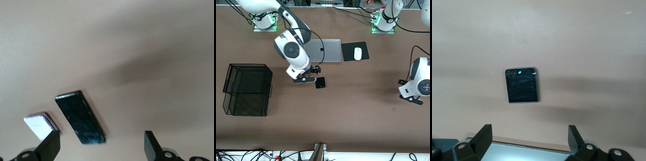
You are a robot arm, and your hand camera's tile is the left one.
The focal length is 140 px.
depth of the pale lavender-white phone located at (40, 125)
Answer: Roughly 38.8 centimeters.
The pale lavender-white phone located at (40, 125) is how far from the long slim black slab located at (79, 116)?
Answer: Approximately 12.9 centimeters.
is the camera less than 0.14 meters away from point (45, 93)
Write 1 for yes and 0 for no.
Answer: 0
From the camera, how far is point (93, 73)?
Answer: Somewhere near 28.5 centimeters.
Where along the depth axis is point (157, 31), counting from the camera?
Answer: About 21.9 centimeters.
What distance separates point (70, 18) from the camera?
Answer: About 24.1 centimeters from the camera.
